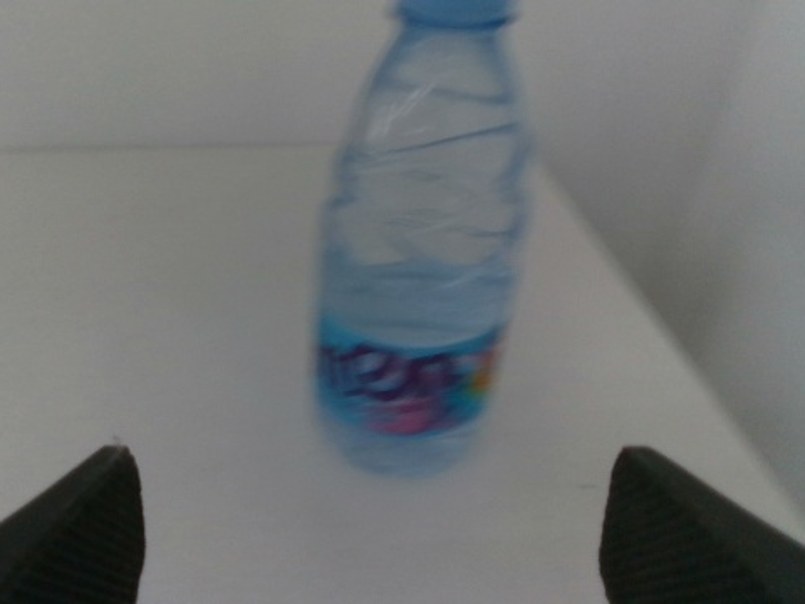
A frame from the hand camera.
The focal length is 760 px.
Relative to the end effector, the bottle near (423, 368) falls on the right.
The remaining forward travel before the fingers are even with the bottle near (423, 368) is 0.113 m.
